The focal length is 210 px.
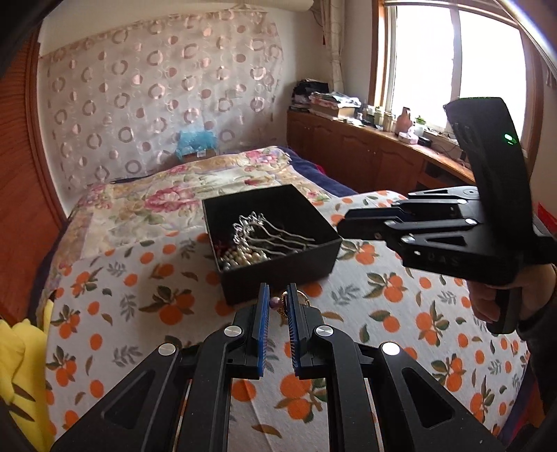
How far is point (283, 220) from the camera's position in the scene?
0.309m

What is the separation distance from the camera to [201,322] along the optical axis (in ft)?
0.638

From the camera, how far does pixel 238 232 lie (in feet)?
0.808

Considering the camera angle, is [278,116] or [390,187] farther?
[278,116]

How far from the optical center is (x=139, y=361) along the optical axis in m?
0.149

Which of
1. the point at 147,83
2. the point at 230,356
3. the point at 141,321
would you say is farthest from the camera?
the point at 147,83

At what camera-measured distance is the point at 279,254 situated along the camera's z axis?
0.235m

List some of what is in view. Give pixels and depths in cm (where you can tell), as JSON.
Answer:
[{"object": "floral quilt", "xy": [173, 194], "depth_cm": 97.3}, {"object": "yellow cloth", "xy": [13, 364]}, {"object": "wooden cabinet", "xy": [366, 153], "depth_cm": 138.5}, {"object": "black open box", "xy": [278, 267], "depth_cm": 20.0}, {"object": "orange-print cloth", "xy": [139, 313], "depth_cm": 19.1}]

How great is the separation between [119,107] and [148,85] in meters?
0.309

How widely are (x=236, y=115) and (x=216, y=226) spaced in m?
1.923

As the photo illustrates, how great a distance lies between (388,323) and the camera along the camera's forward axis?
7.80 inches

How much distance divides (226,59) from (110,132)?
1215 mm

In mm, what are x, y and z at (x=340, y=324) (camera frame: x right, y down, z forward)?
(64, 90, 200)

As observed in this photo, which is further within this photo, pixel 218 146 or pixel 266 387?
pixel 218 146

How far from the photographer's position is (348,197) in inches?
15.50

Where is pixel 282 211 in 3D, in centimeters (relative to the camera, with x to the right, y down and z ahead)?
(0.6, -3.6, 30.7)

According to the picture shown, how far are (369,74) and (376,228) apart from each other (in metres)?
2.083

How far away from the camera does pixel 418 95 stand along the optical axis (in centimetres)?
122.7
